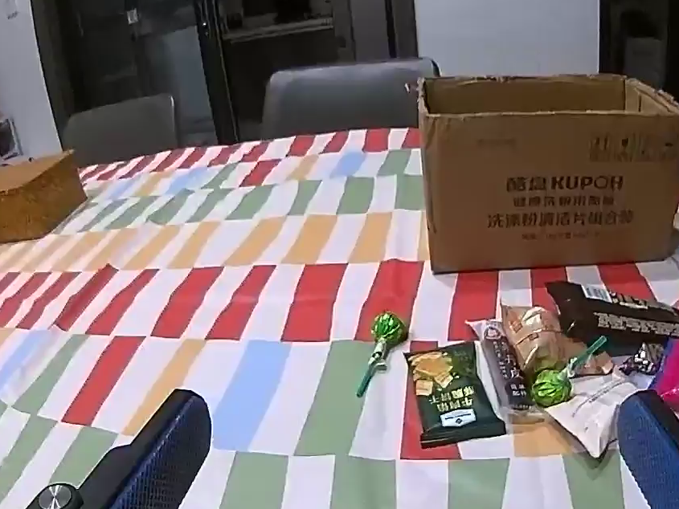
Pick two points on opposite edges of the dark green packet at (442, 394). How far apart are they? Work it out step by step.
Real size ≈ 4.5 cm
Edge pixels: (415, 399), (483, 388)
Size in the image = √((483 - 415)² + (399 - 388)²) = 69 px
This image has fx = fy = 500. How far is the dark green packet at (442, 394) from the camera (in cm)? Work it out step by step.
Depth = focal length · real size / size in the image = 500 · 4.5 / 69 = 32.6 cm
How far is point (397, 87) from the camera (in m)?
0.949
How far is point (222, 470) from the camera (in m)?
0.278
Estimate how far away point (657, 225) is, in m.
0.418
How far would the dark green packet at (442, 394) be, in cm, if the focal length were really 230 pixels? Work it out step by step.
Depth = focal length · real size / size in the image = 230 · 4.5 / 69 = 15.0 cm
